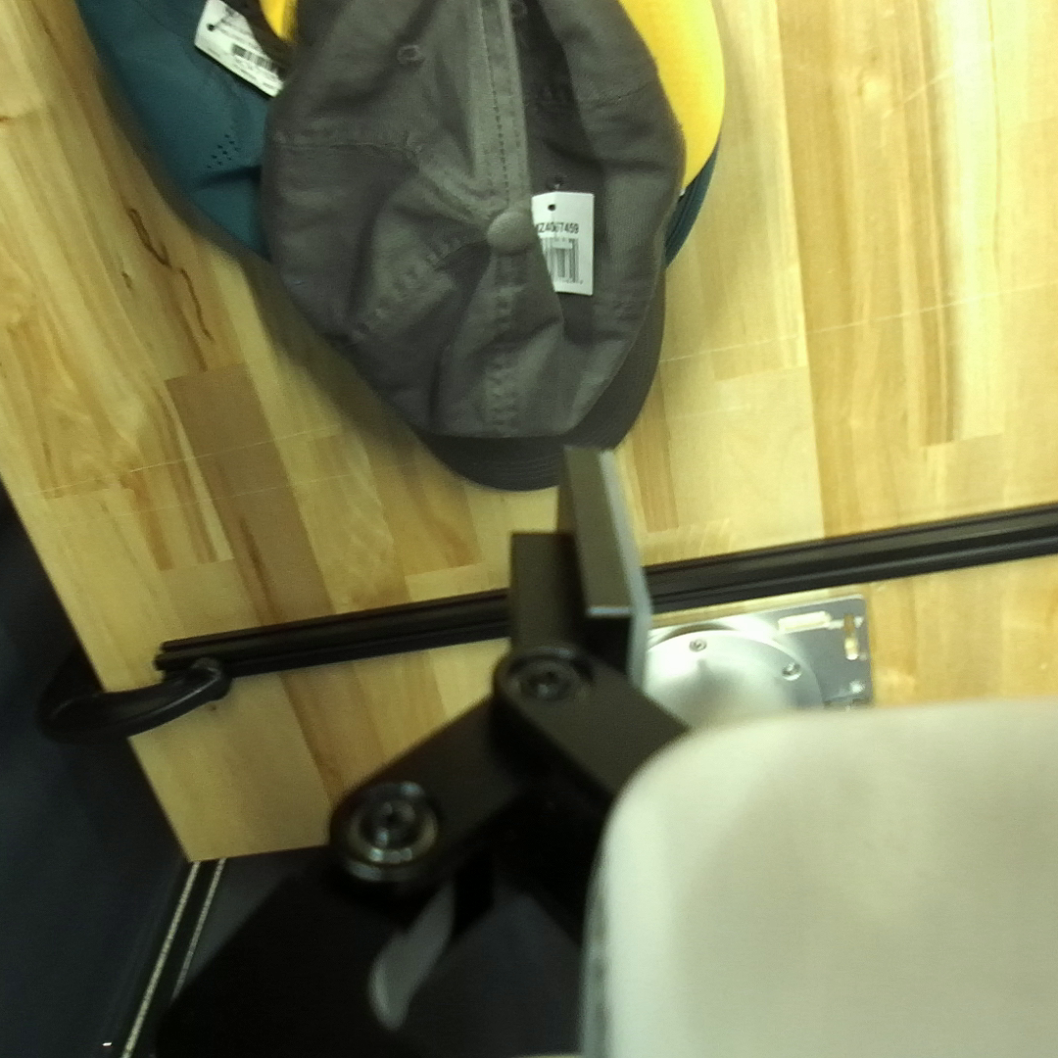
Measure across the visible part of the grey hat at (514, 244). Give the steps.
Actual size ≈ 14.9 cm
Edges: (268, 244), (662, 244)
Size in the image = 662 - 268 = 394 px
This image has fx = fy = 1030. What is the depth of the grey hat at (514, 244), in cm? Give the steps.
Distance from the camera = focal length × actual size / size in the image = 1030 × 14.9 / 394 = 39.0 cm
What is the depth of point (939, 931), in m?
0.062
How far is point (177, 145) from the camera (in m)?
0.421
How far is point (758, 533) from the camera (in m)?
0.552
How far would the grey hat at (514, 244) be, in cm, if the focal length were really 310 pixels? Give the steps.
Distance from the camera = focal length × actual size / size in the image = 310 × 14.9 / 394 = 11.7 cm
